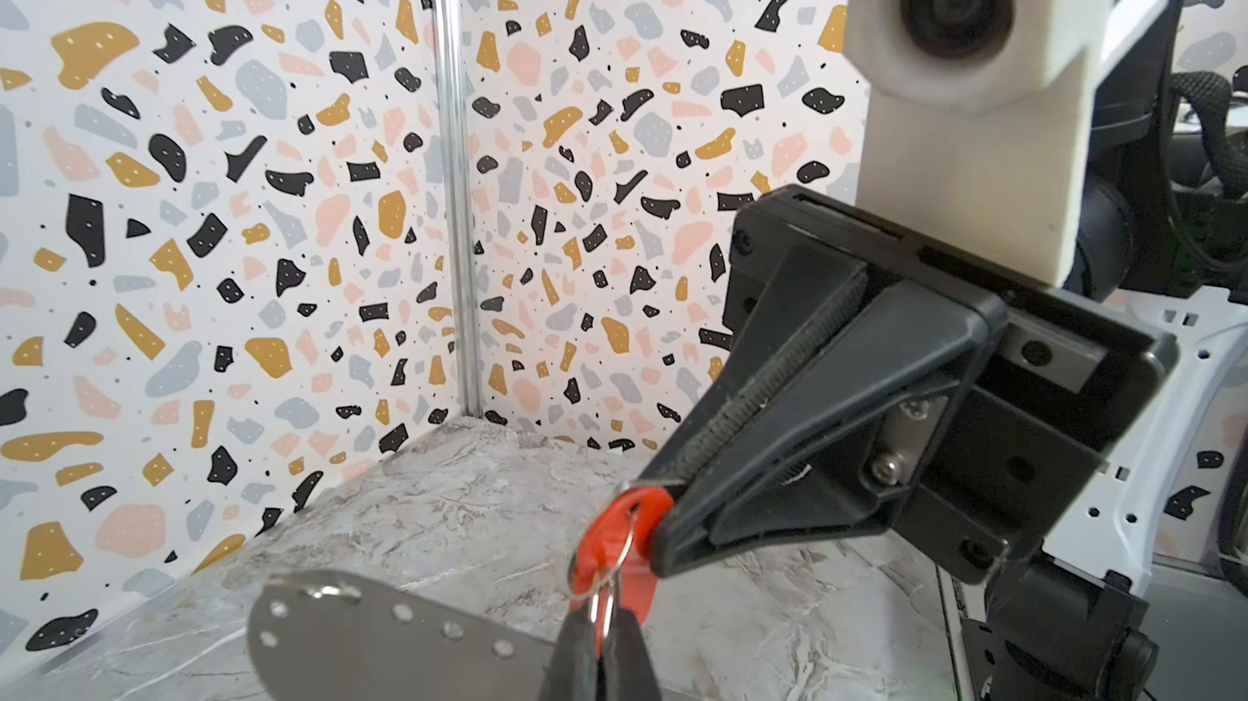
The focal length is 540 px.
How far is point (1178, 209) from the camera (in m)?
0.183
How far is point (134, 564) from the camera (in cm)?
54.8
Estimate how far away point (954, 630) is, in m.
0.507
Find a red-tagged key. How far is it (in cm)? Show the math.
Pixel: (614, 541)
Opposite edges: (582, 539), (650, 554)
Size in pixels = √((650 - 582)² + (554 - 539)²) = 70 px
Real size ≈ 1.5 cm
Depth = focal length × real size / size in pixels = 540 × 1.5 / 70 = 11.6 cm
